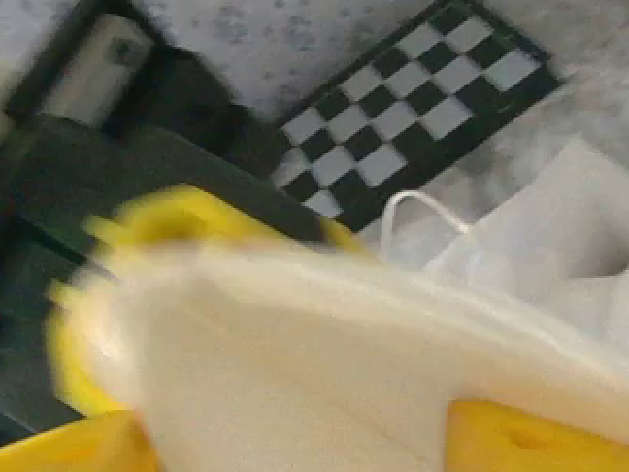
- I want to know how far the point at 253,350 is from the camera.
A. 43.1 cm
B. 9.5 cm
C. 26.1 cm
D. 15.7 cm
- B.
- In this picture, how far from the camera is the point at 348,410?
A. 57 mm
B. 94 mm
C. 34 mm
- B.
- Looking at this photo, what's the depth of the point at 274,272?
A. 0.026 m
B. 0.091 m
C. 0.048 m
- B.
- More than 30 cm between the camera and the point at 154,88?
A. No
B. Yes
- A.
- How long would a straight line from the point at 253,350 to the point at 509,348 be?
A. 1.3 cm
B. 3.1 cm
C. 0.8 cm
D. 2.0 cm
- B.
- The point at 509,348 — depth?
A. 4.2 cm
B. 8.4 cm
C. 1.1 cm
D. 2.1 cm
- B.
